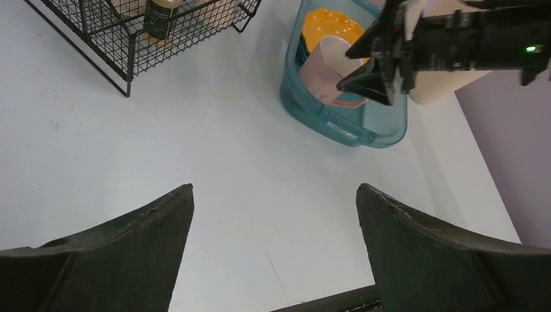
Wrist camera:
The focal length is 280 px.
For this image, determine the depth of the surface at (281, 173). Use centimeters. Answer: Roughly 43.6 centimeters from the viewpoint.
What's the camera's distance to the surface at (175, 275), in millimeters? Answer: The depth is 123 millimeters.
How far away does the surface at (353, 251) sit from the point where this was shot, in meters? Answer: Looks like 0.443 meters.
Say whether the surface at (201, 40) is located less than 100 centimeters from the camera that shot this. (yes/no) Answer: Yes.
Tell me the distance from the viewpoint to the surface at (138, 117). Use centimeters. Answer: Somewhere near 36.6 centimeters.
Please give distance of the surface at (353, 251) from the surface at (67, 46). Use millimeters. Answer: It comes to 497 millimeters.
